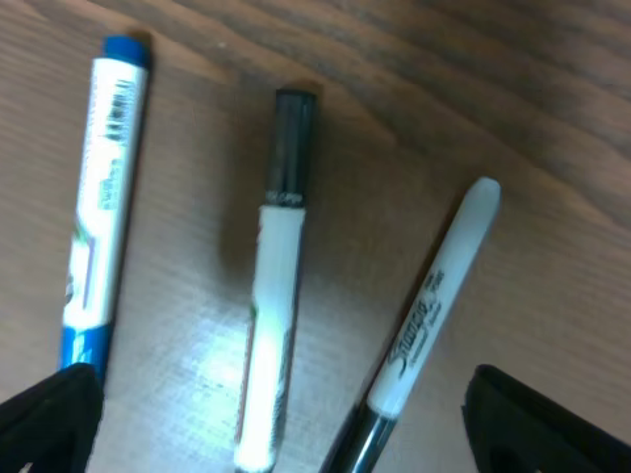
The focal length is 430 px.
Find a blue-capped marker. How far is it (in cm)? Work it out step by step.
Location: (99, 212)
Endpoints: (77, 206), (129, 212)
Apparent size = √((129 − 77)² + (212 − 206)²) = 52 px
Real size ≈ 1.7 cm
Depth = focal length × real size / apparent size = 430 × 1.7 / 52 = 14.1 cm
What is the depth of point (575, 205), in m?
0.147
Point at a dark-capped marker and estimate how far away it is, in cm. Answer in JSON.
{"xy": [279, 289], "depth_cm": 14.4}
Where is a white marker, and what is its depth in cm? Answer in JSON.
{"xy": [427, 309], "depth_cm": 14.2}
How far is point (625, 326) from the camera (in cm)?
14.8
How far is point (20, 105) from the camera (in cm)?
16.2
